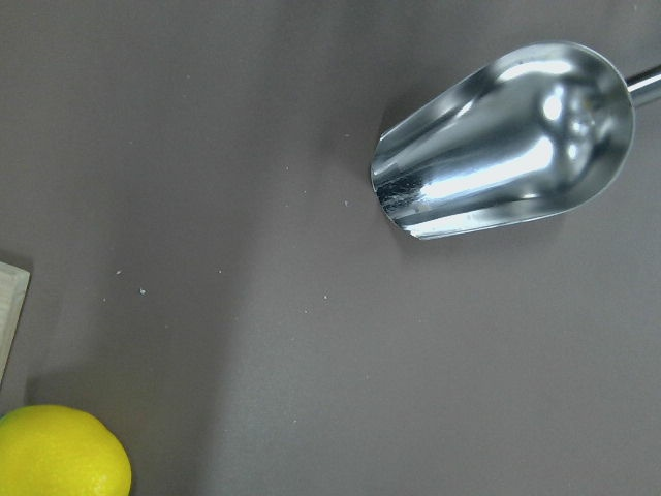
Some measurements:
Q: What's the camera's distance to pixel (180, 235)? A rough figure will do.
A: ~0.30 m
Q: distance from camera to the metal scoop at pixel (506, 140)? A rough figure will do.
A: ~0.28 m
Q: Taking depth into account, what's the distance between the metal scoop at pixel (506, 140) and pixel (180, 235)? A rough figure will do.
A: ~0.21 m
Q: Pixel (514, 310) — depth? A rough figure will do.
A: ~0.31 m
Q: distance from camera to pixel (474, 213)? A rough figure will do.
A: ~0.29 m
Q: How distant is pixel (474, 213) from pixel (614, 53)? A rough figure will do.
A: ~0.14 m
